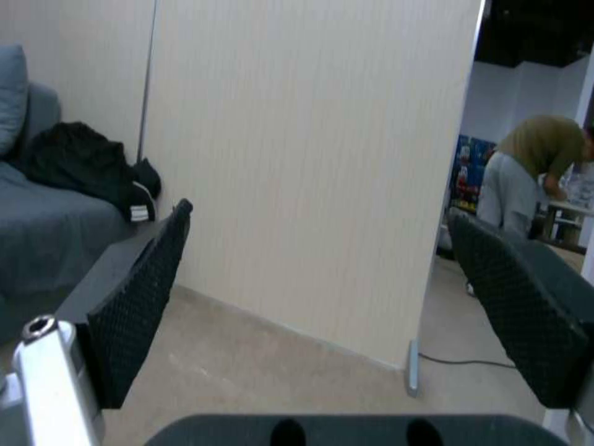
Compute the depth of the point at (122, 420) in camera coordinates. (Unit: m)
0.71 m.
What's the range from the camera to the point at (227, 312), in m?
1.27 m.
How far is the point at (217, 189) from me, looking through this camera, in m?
1.28 m.
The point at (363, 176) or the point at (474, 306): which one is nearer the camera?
The point at (363, 176).
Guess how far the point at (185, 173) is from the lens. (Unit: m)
1.30 m.
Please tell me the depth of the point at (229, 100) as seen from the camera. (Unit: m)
1.24 m.
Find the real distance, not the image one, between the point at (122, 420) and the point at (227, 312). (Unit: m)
0.58 m.
